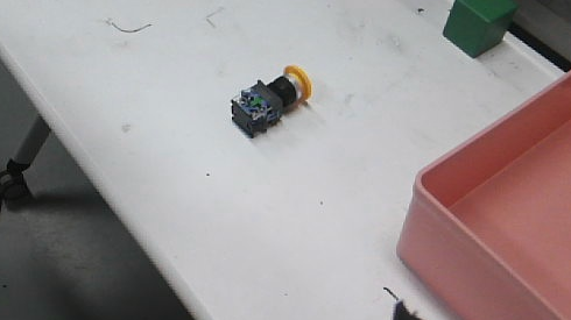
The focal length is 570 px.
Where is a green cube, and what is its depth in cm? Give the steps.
Location: (481, 15)
Opposite edges: (453, 5), (502, 34)
Apparent size = √((502 - 453)² + (34 - 5)²) = 57 px
True size ≈ 6.2 cm
Depth = focal length · true size / apparent size = 570 · 6.2 / 57 = 62.0 cm
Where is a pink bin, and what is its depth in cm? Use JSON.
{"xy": [522, 230], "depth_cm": 50.1}
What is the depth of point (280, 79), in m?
0.552
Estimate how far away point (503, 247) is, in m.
0.491
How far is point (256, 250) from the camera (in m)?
0.479
